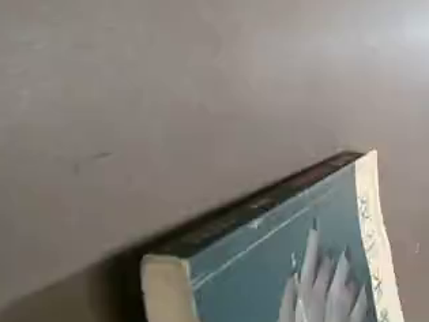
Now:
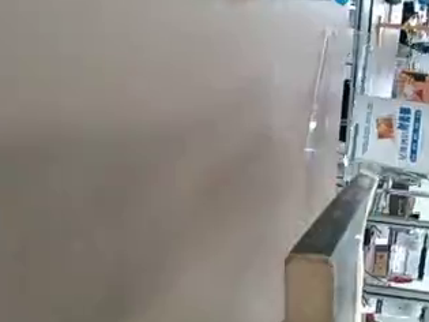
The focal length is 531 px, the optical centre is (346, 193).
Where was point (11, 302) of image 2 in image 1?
[409, 179]
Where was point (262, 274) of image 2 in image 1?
out of view
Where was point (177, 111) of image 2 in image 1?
out of view
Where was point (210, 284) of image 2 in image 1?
out of view
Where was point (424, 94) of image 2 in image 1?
out of view
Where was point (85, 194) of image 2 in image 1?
[422, 113]
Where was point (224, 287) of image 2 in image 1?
out of view
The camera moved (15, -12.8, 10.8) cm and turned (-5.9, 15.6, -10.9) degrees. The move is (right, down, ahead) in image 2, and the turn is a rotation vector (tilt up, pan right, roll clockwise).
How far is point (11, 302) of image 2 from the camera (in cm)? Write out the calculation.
Match in image 1: (409, 179)
Lens distortion: too large to triangulate
Depth by eye ~ 33.2 cm
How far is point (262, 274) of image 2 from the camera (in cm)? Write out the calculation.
Match in image 1: out of view, so can't triangulate
Depth by eye ~ 94.2 cm
